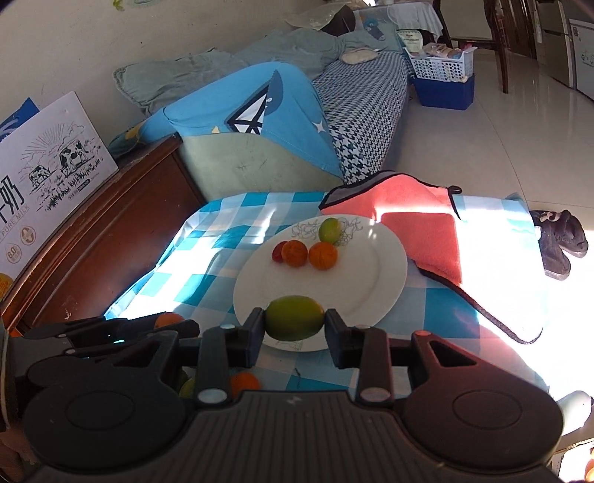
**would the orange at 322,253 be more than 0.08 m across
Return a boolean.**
false

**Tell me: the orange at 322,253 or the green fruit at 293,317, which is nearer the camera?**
green fruit

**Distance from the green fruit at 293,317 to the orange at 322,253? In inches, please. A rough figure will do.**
7

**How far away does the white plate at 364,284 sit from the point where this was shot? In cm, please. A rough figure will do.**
29

